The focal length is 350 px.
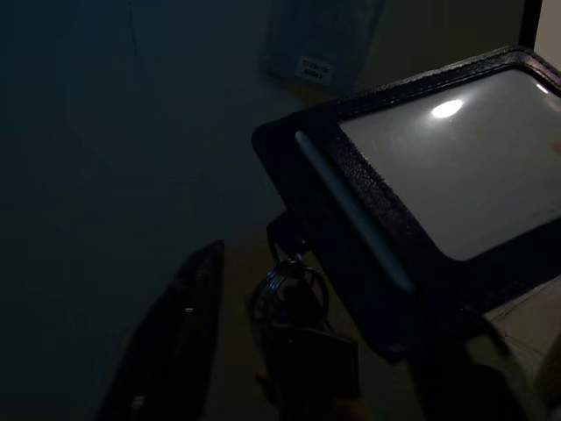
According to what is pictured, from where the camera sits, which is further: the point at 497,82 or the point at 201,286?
the point at 497,82

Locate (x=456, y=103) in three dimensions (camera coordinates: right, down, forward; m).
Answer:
(0.052, -0.033, 0.106)

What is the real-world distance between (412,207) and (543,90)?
0.213 ft

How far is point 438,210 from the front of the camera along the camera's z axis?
0.287 ft

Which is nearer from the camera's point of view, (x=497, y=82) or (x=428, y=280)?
(x=428, y=280)

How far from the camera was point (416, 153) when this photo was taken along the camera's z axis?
0.317ft

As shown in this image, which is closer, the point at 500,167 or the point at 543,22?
the point at 500,167

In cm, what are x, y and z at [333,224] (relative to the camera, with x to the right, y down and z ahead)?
(1.2, 0.3, 8.5)

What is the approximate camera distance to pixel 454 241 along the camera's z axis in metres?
0.080

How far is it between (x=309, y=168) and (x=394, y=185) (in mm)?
22

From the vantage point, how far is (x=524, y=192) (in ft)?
0.297

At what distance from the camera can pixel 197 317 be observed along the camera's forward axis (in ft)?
0.270

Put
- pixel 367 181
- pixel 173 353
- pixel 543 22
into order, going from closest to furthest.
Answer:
pixel 173 353
pixel 367 181
pixel 543 22

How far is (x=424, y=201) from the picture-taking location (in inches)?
3.50

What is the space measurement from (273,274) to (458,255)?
43 millimetres

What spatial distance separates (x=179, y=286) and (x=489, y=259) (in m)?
0.071

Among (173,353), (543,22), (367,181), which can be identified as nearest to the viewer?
(173,353)

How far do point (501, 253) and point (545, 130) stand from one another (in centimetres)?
4.7

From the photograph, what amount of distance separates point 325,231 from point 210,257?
36 millimetres

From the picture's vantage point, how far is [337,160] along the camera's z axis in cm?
9.4

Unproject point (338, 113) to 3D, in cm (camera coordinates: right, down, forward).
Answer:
(1.6, -2.9, 10.3)

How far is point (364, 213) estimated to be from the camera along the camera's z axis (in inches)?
3.39

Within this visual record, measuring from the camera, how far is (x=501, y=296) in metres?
0.073
